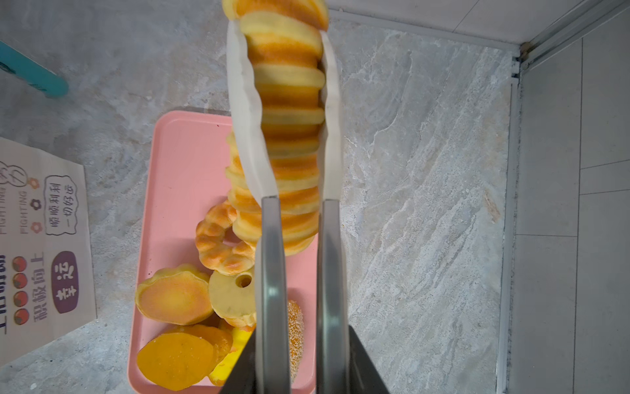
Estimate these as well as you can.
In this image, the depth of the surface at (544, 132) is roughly 39.3 cm.
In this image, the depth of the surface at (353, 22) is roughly 37.1 cm.
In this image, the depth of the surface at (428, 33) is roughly 38.0 cm.
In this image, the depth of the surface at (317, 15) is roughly 11.3 cm.
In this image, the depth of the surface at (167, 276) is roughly 27.3 cm.
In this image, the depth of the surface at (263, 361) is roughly 6.8 cm.
